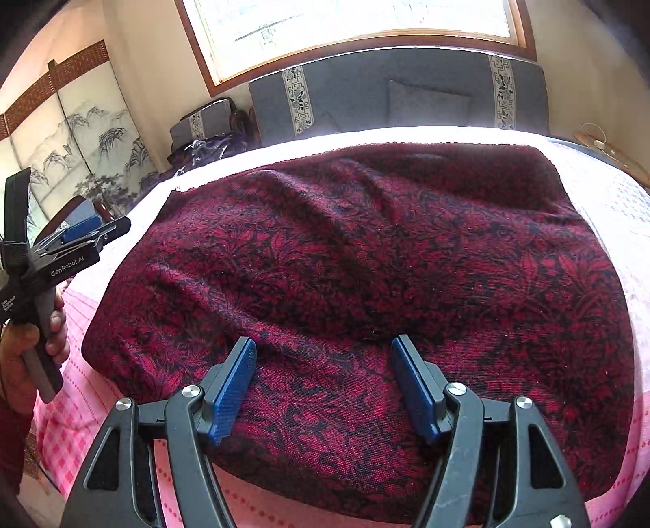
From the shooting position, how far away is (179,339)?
12.9 centimetres

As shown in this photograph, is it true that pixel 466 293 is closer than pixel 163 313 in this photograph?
Yes

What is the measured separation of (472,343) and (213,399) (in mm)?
108

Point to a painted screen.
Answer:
(81, 142)

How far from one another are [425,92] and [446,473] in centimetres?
114.0

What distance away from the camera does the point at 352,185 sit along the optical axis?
0.156m

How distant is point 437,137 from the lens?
0.339 meters

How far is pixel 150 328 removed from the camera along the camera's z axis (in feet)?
0.438

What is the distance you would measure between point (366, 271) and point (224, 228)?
0.110m

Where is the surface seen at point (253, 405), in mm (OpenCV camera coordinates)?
(-31, 58, 97)

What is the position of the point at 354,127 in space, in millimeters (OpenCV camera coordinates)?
(139, -689, 1016)

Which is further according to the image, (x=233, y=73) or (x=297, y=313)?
(x=233, y=73)

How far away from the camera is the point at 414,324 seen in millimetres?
113

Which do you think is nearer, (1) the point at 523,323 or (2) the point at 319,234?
(1) the point at 523,323

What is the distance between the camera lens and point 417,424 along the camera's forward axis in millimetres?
74

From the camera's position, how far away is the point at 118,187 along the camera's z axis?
1290 mm

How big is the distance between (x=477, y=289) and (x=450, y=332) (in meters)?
0.024

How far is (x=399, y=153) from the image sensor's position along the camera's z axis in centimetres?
15.4
